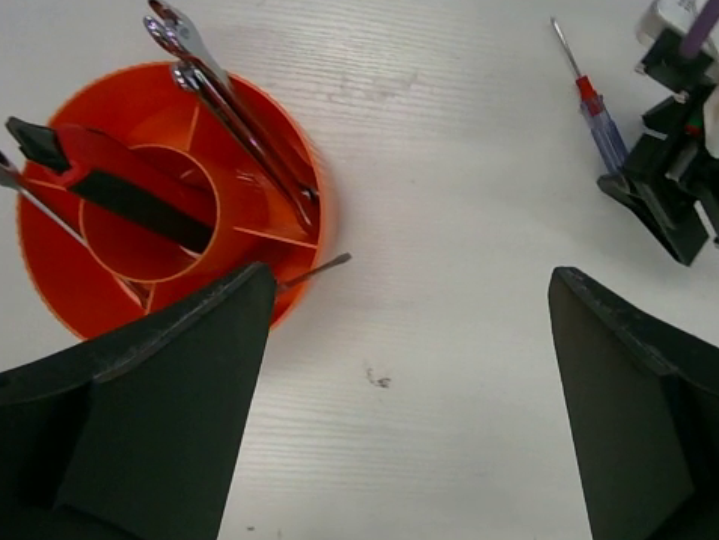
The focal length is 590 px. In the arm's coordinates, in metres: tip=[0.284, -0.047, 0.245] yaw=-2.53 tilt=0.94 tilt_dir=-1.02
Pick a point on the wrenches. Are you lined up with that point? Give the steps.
Wrenches: at (234, 127)
Spot straight below the gripper: (393, 255)
Gap right in the image ≈ -0.080 m
Gap up in the image ≈ 0.065 m
Image right, in the arm's axes = (cos(yaw), sin(yaw)) = (cos(-2.53), sin(-2.53)) = (-0.819, -0.574)
Image up, in the arm's axes = (-sin(yaw), cos(yaw)) = (0.574, -0.819)
Move = gap right × image right + gap up × image up = -0.080 × (-0.819, -0.574) + 0.065 × (0.574, -0.819) = (0.103, -0.007) m
Target = tip + move = (0.284, -0.047) + (0.103, -0.007) = (0.387, -0.054) m
Distance to move = √(0.103² + (-0.007)²) = 0.103 m
Lined up (within 0.02 m)? 0.103 ≥ 0.02, so no
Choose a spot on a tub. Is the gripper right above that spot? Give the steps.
Tub: at (61, 291)
Spot straight below the gripper: (393, 255)
Gap right in the image ≈ -0.165 m
Gap up in the image ≈ -0.016 m
Image right, in the arm's axes = (cos(yaw), sin(yaw)) = (cos(-2.53), sin(-2.53)) = (-0.819, -0.574)
Image up, in the arm's axes = (-sin(yaw), cos(yaw)) = (0.574, -0.819)
Move = gap right × image right + gap up × image up = -0.165 × (-0.819, -0.574) + (-0.016) × (0.574, -0.819) = (0.126, 0.108) m
Target = tip + move = (0.284, -0.047) + (0.126, 0.108) = (0.410, 0.061) m
Distance to move = √(0.126² + 0.108²) = 0.166 m
Lined up (within 0.02 m)? 0.166 ≥ 0.02, so no
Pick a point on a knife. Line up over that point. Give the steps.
Knife: at (136, 208)
Spot straight below the gripper: (393, 255)
Gap right in the image ≈ -0.109 m
Gap up in the image ≈ 0.022 m
Image right, in the arm's axes = (cos(yaw), sin(yaw)) = (cos(-2.53), sin(-2.53)) = (-0.819, -0.574)
Image up, in the arm's axes = (-sin(yaw), cos(yaw)) = (0.574, -0.819)
Move = gap right × image right + gap up × image up = -0.109 × (-0.819, -0.574) + 0.022 × (0.574, -0.819) = (0.102, 0.045) m
Target = tip + move = (0.284, -0.047) + (0.102, 0.045) = (0.386, -0.002) m
Distance to move = √(0.102² + 0.045²) = 0.111 m
Already lined up (within 0.02 m)? 0.111 ≥ 0.02, so no
